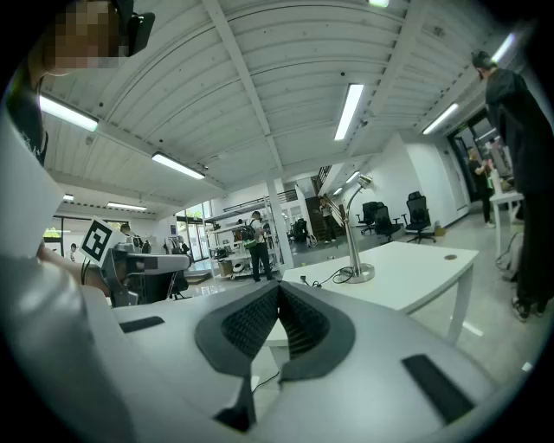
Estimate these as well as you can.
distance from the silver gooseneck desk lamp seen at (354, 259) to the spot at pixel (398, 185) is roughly 12.6 feet
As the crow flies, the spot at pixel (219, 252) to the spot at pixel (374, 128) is 16.7 feet.
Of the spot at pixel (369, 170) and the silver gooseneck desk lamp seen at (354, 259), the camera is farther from the spot at pixel (369, 170).
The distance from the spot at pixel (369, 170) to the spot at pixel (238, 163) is 13.8 feet.
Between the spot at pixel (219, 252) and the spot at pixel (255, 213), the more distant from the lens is the spot at pixel (219, 252).
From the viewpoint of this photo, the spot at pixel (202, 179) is 9.9 feet away.
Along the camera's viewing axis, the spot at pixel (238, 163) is 9.8 feet out.
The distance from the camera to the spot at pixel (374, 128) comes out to 7.4 feet.
